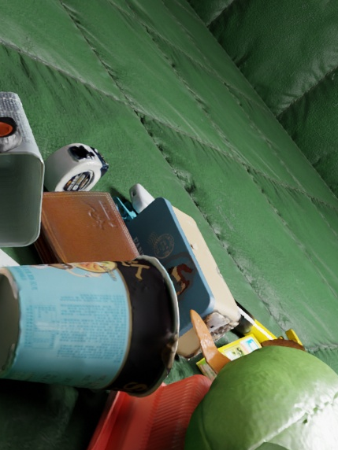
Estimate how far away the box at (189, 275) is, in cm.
79.4
